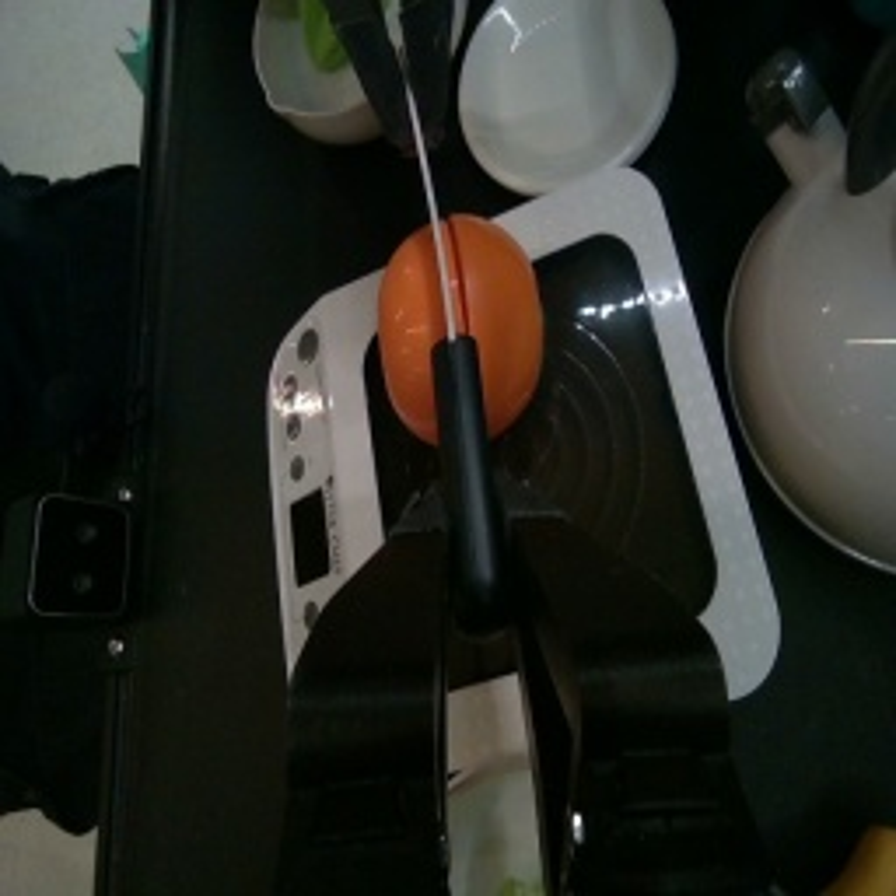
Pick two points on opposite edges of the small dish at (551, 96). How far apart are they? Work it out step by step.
True size ~ 9.9 cm
Edges: (460, 98), (670, 98)
Size in pixels = 670 - 460 = 210 px
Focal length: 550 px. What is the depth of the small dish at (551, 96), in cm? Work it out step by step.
Depth = focal length * true size / size in pixels = 550 * 9.9 / 210 = 25.9 cm
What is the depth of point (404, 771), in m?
0.071
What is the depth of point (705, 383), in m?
0.190
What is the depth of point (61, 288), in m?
0.505
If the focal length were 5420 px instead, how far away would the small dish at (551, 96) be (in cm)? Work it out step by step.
Depth = focal length * true size / size in pixels = 5420 * 9.9 / 210 = 255.5 cm
